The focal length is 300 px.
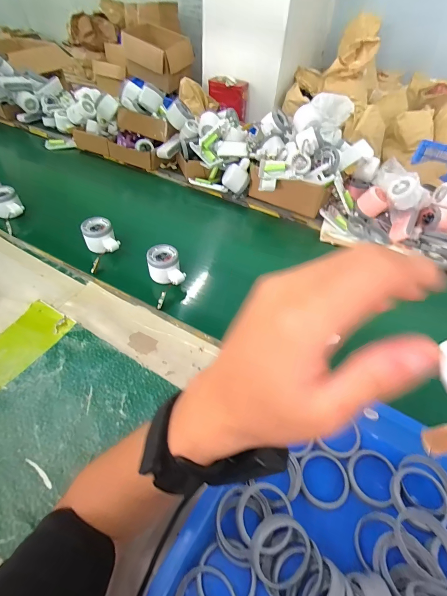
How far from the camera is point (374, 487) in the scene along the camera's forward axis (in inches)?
13.72

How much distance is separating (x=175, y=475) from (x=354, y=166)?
0.770 metres

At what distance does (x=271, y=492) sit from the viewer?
13.24 inches

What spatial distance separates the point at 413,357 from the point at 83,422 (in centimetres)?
40.3

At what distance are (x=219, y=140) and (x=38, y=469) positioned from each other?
78.9 centimetres

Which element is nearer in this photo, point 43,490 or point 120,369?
point 43,490

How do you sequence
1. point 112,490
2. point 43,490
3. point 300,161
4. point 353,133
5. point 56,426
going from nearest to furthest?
point 112,490 → point 43,490 → point 56,426 → point 300,161 → point 353,133

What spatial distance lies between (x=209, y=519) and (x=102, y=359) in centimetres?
26.0

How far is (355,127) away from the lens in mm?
2213

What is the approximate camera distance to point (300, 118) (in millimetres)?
730

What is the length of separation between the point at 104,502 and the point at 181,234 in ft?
3.396

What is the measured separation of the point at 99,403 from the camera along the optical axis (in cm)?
40.9

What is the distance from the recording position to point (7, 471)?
350 mm

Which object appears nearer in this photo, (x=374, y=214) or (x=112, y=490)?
(x=112, y=490)

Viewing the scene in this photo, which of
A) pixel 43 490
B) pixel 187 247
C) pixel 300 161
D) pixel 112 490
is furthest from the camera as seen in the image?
pixel 187 247

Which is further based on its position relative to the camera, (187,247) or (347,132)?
(347,132)

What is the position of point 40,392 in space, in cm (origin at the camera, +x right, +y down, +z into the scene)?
(-25.2, 13.1, 41.6)

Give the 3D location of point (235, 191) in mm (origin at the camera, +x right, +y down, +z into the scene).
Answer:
(31, -276, 783)

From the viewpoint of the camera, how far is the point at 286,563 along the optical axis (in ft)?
0.980

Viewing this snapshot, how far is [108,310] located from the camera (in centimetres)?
50.9

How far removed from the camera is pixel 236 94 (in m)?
2.424

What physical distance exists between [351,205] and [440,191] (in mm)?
203

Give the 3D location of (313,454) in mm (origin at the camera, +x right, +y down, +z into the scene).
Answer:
(109, 190, 365)
